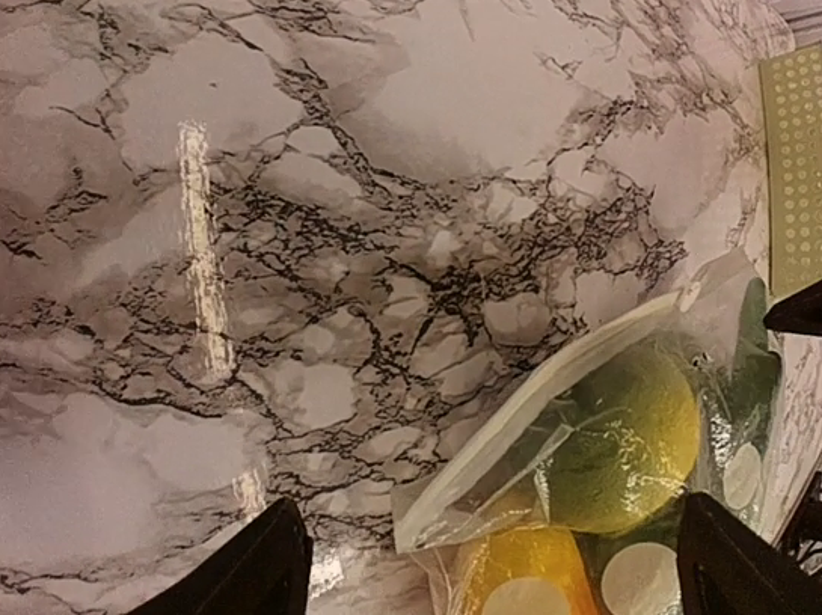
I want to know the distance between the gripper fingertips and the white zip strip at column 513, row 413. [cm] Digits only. 5.1
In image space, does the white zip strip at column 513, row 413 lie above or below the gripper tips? above
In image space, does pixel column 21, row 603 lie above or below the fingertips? below
